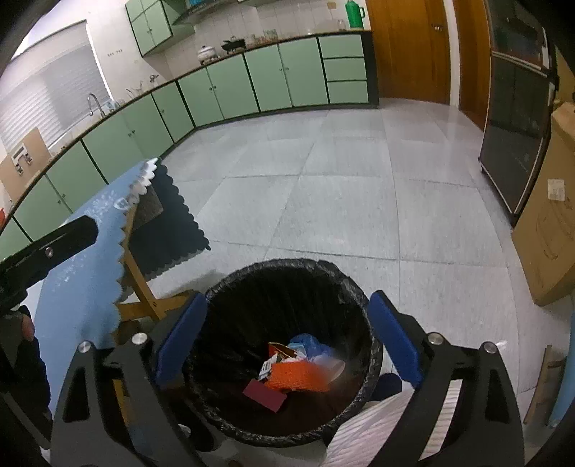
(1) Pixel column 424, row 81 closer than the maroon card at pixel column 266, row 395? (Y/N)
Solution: N
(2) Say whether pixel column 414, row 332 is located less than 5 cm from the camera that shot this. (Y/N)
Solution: N
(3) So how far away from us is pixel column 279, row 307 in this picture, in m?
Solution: 0.468 m
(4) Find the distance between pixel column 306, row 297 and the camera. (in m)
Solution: 0.433 m
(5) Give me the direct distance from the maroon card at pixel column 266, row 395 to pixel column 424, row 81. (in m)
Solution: 2.754 m
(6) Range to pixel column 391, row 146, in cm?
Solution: 116.1 cm
